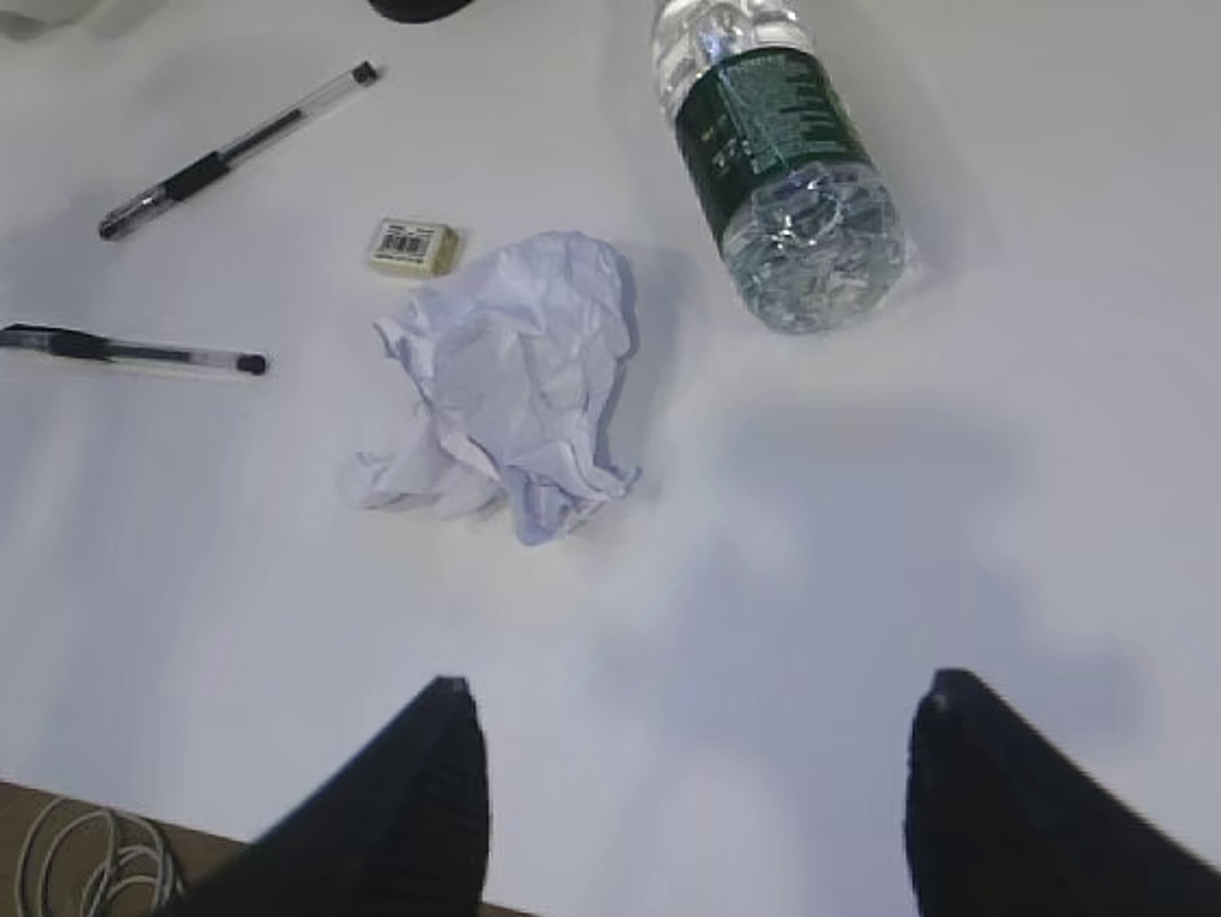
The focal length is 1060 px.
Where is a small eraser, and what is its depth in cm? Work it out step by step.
Location: (411, 246)
Endpoints: (372, 245), (458, 255)
Apparent span = √((458 − 372)² + (255 − 245)²) = 87 px
True span ≈ 3.6 cm
Depth = focal length × true span / apparent span = 1060 × 3.6 / 87 = 43.9 cm
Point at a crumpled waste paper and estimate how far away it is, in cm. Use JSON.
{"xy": [515, 381], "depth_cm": 35.3}
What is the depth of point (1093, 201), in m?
0.369
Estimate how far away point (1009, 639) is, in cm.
32.9
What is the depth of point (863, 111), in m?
0.408
